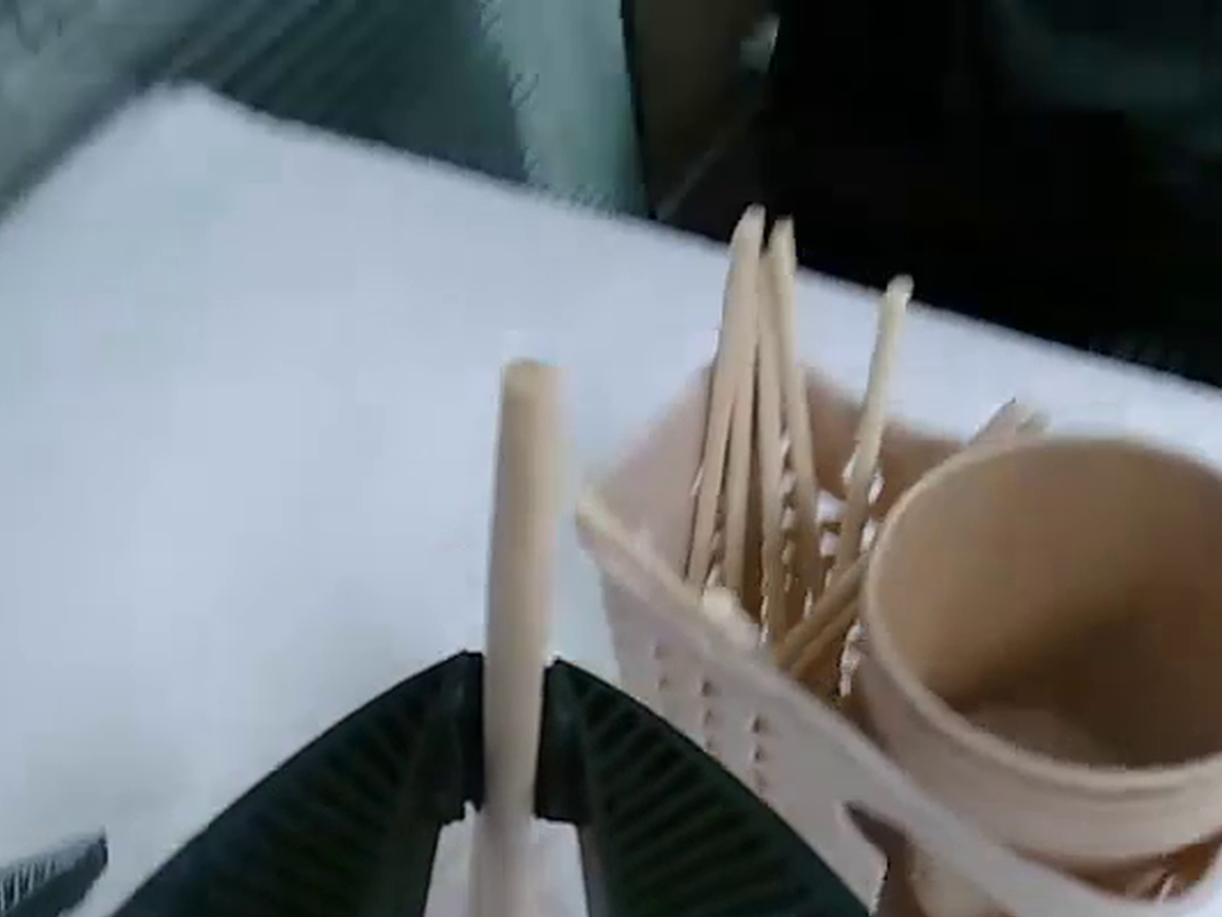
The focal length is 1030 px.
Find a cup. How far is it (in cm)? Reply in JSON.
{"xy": [1067, 675], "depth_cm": 24.2}
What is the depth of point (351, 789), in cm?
10.6
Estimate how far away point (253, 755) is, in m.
0.416
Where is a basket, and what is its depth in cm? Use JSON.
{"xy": [785, 734], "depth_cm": 23.6}
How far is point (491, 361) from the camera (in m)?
0.538
